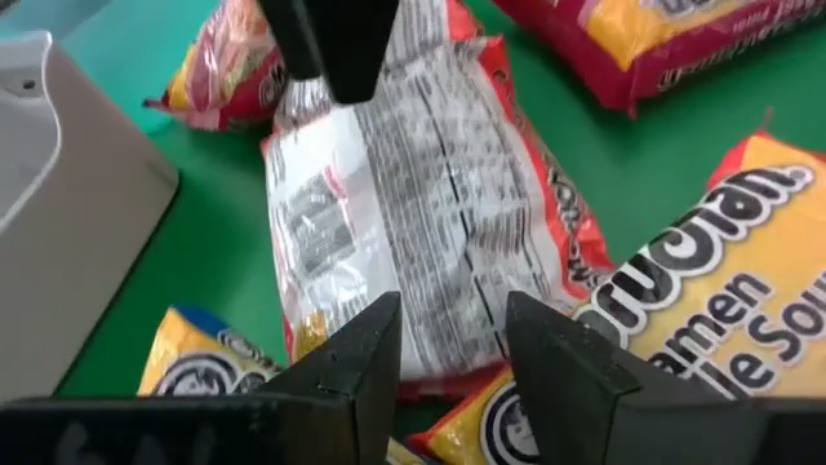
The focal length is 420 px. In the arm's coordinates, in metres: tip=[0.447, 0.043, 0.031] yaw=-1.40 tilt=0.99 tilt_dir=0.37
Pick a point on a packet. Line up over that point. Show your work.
Packet: at (429, 207)
Where the gripper would land: (456, 310)
Gap right in the image ≈ -0.004 m
Gap up in the image ≈ 0.028 m
Image right, in the arm's axes = (cos(yaw), sin(yaw)) = (cos(-1.40), sin(-1.40)) = (0.170, -0.985)
Image up, in the arm's axes = (-sin(yaw), cos(yaw)) = (0.985, 0.170)
Move = gap right * image right + gap up * image up = -0.004 * (0.170, -0.985) + 0.028 * (0.985, 0.170) = (0.027, 0.009) m
Target = tip + move = (0.447, 0.043) + (0.027, 0.009) = (0.474, 0.052) m
Length of the move = sqrt(0.027^2 + 0.009^2) = 0.028 m
Lined up to begin with (within 0.02 m)? 0.028 >= 0.02, so no
